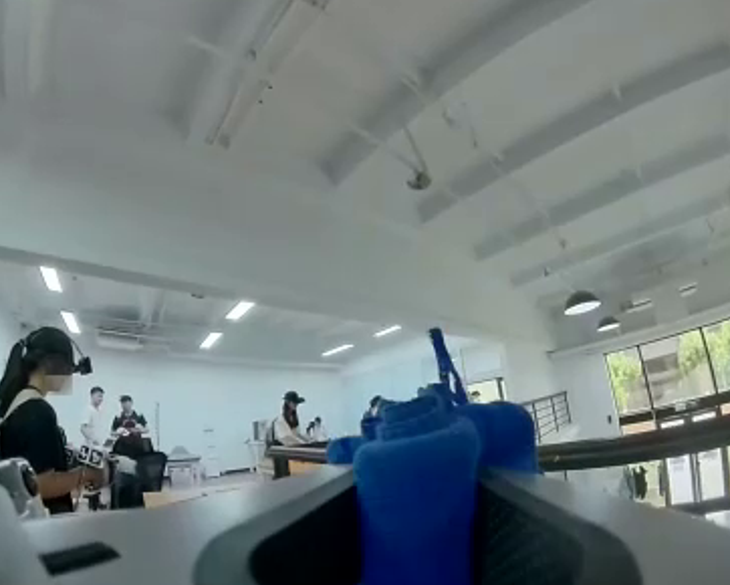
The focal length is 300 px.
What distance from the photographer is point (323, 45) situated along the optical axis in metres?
1.939

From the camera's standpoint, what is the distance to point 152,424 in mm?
4975

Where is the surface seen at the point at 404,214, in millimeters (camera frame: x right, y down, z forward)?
(497, -1022, 3883)

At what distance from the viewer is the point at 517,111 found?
8.376 ft

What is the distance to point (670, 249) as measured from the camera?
3819mm

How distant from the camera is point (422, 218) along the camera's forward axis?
4003 millimetres

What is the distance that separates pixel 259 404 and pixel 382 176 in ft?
18.061

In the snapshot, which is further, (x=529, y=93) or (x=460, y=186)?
(x=460, y=186)

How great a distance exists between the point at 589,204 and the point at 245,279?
14.185 ft

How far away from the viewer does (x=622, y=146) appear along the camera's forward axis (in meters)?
2.607

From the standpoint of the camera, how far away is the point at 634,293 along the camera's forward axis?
4.552 meters

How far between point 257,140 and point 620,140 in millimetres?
3906

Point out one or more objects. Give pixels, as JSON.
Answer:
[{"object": "blue bottle", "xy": [412, 515]}]

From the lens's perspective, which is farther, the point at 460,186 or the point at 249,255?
the point at 460,186

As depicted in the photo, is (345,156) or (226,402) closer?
(345,156)

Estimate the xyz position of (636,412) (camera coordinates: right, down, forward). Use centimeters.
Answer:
(567.4, 253.7, 453.2)

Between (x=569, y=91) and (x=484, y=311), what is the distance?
11.106ft

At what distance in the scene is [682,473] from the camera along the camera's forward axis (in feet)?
11.554
